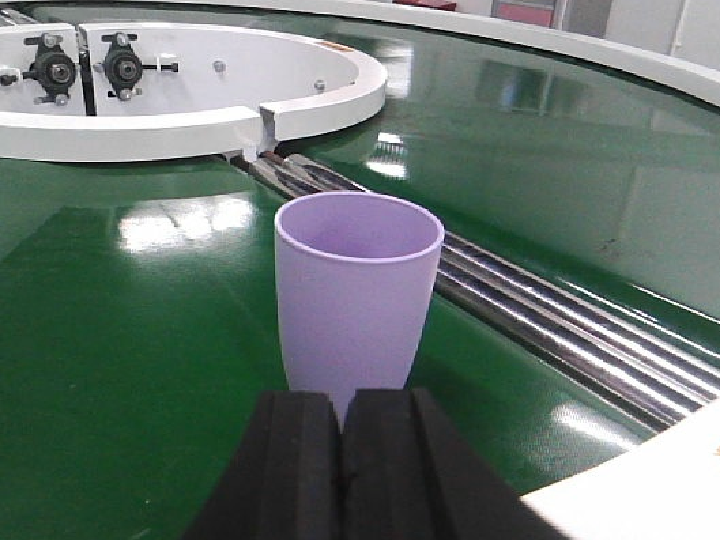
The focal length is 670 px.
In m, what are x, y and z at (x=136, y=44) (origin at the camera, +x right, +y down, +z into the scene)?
(-0.360, -0.365, 1.075)

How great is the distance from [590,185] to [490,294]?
273 millimetres

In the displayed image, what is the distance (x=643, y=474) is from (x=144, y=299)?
301 millimetres

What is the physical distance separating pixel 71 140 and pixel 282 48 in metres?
0.540

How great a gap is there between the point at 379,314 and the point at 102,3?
4.754 feet

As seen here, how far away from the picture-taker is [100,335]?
390 mm

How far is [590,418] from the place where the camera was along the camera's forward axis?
0.360m

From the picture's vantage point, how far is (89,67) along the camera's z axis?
1046 mm

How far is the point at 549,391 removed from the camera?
1.240 feet

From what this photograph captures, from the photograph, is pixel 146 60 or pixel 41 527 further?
pixel 146 60

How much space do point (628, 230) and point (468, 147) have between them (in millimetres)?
228

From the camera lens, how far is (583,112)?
939 millimetres

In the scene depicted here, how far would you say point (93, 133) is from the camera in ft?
1.995

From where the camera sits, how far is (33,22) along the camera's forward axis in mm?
1227

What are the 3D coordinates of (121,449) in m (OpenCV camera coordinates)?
(-0.111, 0.083, 0.312)

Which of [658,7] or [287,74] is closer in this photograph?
[287,74]

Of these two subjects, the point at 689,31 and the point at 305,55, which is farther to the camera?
the point at 689,31

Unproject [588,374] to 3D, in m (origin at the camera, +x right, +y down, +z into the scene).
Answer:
(0.131, 0.060, 0.395)

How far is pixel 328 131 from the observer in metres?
0.745

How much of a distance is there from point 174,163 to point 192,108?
0.529 m

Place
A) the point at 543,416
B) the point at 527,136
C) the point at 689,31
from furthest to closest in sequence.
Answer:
the point at 689,31, the point at 527,136, the point at 543,416

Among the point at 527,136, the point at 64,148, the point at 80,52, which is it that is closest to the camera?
the point at 64,148

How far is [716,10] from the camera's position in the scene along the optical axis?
115.45 inches
